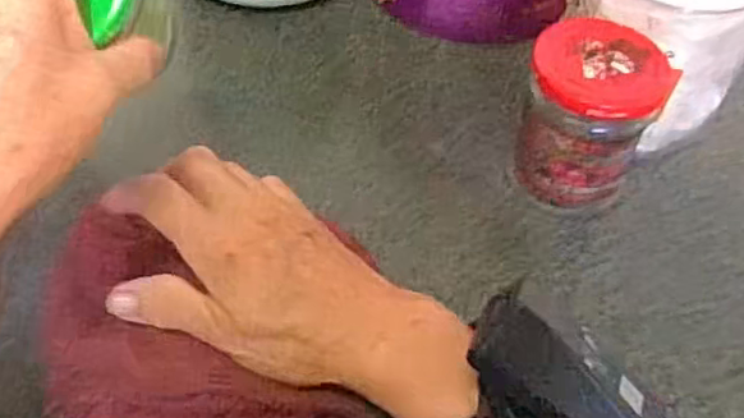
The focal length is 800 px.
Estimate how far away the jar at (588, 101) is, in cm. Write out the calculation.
Endpoints: (629, 27), (535, 198)
True span ≈ 10.1 cm
Span in the image = sqrt((629 - 535)^2 + (198 - 27)^2) = 195 px
Depth = focal length * true span / span in the image = 800 * 10.1 / 195 = 41.4 cm
